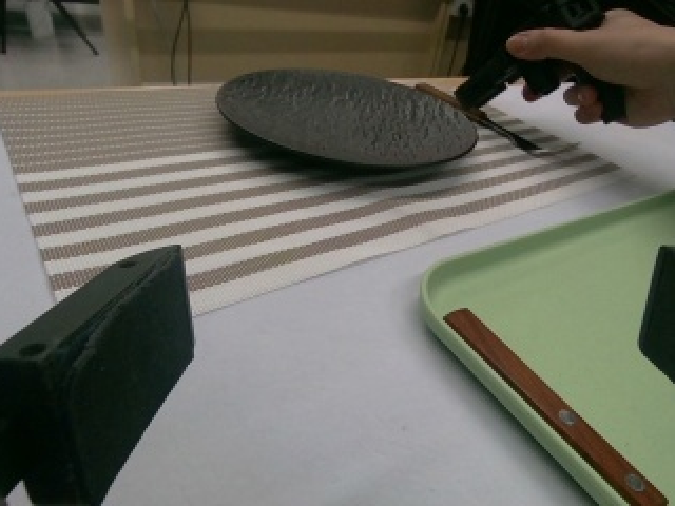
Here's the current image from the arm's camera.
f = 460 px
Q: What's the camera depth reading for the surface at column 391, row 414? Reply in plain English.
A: The range from the camera to the surface at column 391, row 414 is 16.9 cm.
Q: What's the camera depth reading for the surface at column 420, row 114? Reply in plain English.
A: The range from the camera to the surface at column 420, row 114 is 41.1 cm.
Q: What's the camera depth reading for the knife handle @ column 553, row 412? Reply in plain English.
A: The range from the camera to the knife handle @ column 553, row 412 is 16.0 cm.
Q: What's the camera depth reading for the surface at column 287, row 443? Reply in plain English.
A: The range from the camera to the surface at column 287, row 443 is 15.5 cm.
